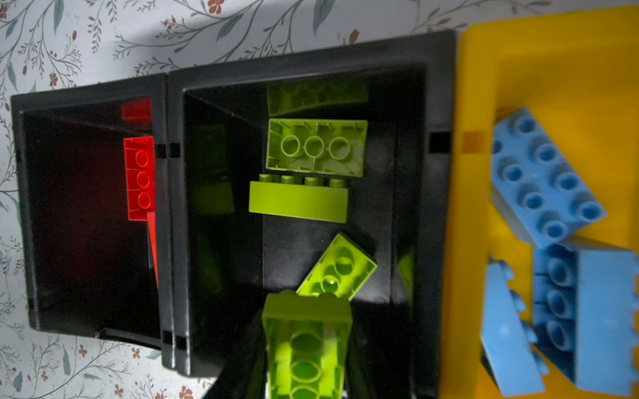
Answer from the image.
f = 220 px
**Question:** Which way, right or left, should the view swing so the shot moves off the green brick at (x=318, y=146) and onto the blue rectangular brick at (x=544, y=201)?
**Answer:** Right.

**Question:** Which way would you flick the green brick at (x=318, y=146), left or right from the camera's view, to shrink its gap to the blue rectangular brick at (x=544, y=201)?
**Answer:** Right.

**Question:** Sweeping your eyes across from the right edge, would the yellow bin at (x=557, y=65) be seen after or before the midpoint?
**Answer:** Before.

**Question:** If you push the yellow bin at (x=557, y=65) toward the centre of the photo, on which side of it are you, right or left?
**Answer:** Right.

